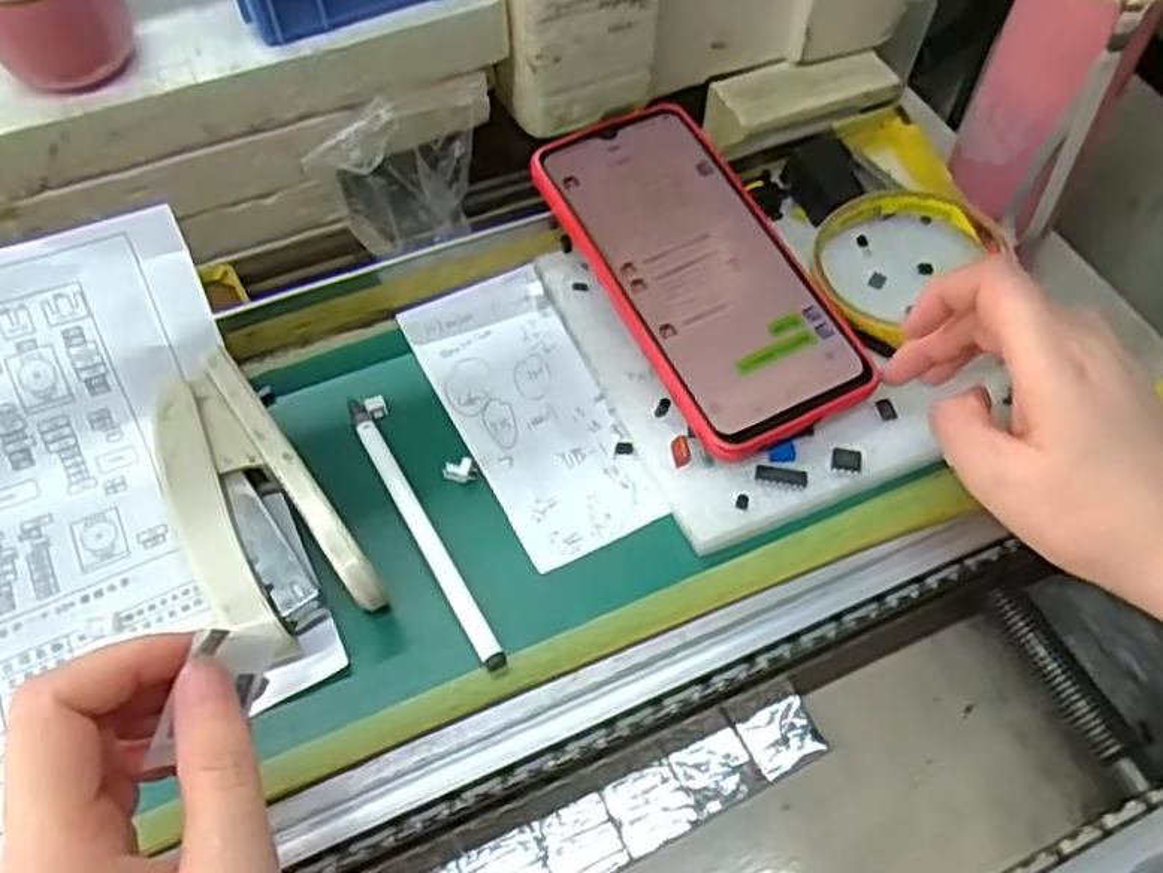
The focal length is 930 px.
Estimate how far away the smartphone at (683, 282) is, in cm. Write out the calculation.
Edge pixels: (601, 121), (801, 434)
True size across the view ≈ 15.2 cm
Apparent size = √((801 - 601)² + (434 - 121)²) = 371 px
Distance from the camera = focal length · true size / apparent size = 930 · 15.2 / 371 = 38.1 cm
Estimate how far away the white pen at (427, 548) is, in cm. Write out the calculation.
Edge pixels: (352, 399), (498, 669)
True size across the view ≈ 11.3 cm
Apparent size = √((498 - 352)² + (669 - 399)²) = 307 px
Distance from the camera = focal length · true size / apparent size = 930 · 11.3 / 307 = 34.2 cm
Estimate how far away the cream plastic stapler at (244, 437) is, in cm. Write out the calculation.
Edge pixels: (206, 357), (375, 611)
True size across the view ≈ 10.9 cm
Apparent size = √((375 - 206)² + (611 - 357)²) = 305 px
Distance from the camera = focal length · true size / apparent size = 930 · 10.9 / 305 = 33.2 cm
